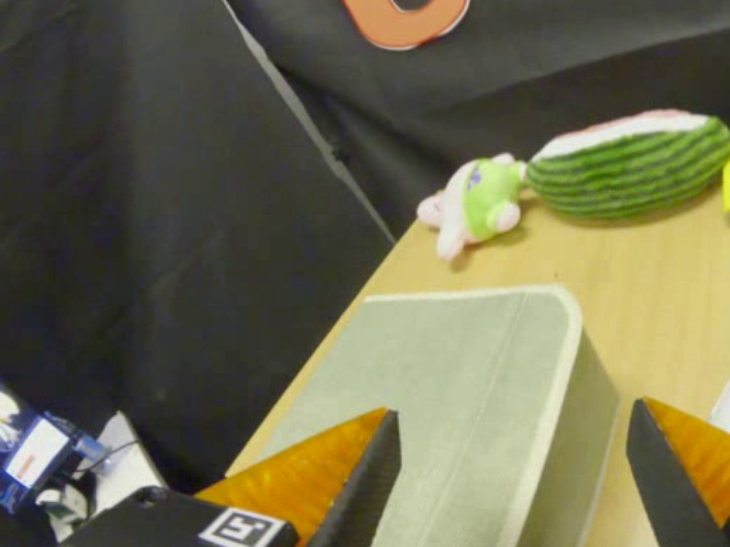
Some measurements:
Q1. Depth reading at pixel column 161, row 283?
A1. about 95.8 cm

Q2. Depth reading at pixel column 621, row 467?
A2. about 30.4 cm

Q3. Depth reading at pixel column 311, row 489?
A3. about 10.7 cm

